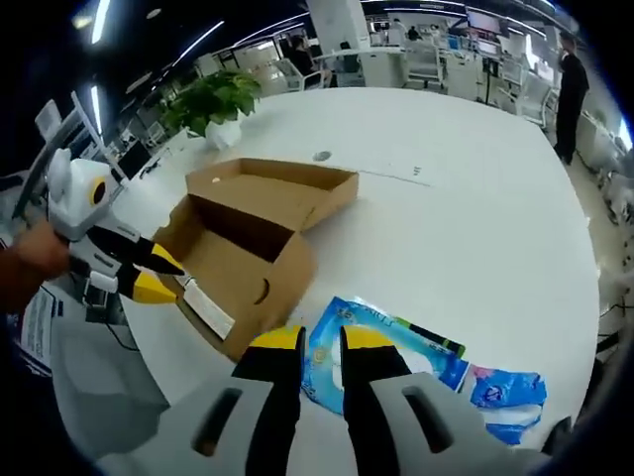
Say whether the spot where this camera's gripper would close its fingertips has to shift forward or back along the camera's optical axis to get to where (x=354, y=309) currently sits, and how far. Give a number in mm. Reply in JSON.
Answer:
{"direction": "forward", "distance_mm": 83}

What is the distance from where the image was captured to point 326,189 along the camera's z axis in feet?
1.19

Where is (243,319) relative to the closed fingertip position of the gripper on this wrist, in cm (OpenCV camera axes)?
(-8.3, 2.7, 5.3)

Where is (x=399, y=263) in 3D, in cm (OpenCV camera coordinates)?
(11.0, 3.9, 26.6)

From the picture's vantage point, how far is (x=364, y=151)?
0.44 m

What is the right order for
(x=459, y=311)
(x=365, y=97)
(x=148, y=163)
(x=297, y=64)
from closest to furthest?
(x=459, y=311) → (x=365, y=97) → (x=148, y=163) → (x=297, y=64)

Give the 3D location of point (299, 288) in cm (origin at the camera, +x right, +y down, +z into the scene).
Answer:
(-2.3, 6.6, 25.3)

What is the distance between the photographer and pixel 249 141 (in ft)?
2.13

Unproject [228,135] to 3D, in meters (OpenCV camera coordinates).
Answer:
(-0.331, -0.366, 0.658)

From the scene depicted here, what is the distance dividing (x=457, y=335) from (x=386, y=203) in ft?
0.76

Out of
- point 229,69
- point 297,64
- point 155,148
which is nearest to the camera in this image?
point 229,69

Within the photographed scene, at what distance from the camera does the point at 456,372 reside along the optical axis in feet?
0.46

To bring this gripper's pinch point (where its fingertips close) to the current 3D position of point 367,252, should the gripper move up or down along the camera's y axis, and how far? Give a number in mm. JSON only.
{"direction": "up", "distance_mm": 30}

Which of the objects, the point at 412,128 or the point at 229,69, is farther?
the point at 229,69

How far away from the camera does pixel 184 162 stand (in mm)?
769

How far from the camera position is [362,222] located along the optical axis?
1.056 ft

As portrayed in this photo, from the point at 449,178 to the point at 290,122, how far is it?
1.820 ft

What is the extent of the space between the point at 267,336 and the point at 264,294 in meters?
0.11

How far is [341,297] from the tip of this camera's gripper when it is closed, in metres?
0.14

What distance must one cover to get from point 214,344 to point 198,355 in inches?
5.29

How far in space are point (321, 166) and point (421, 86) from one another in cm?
301.6

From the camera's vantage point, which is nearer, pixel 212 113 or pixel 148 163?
pixel 212 113

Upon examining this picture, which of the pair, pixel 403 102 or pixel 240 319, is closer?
pixel 240 319

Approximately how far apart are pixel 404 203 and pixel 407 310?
177mm

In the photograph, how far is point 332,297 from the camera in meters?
0.26

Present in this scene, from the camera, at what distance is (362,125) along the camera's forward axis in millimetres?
517

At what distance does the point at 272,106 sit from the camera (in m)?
0.87
